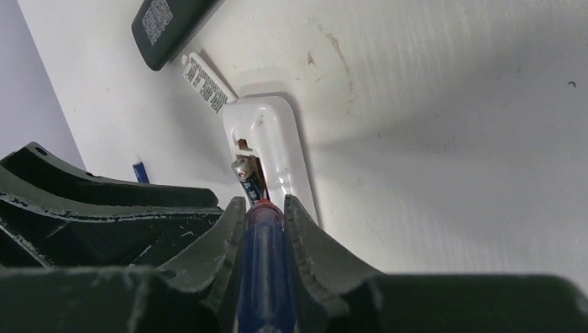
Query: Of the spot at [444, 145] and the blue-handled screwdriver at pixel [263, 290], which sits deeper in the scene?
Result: the spot at [444, 145]
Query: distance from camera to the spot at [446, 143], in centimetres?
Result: 13.4 centimetres
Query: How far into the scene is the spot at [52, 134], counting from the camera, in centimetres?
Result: 60.8 centimetres
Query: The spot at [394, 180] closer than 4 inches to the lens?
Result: nope
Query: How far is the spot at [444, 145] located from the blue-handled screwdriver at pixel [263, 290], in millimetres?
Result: 83 millimetres
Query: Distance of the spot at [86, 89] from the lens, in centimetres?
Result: 45.0 centimetres
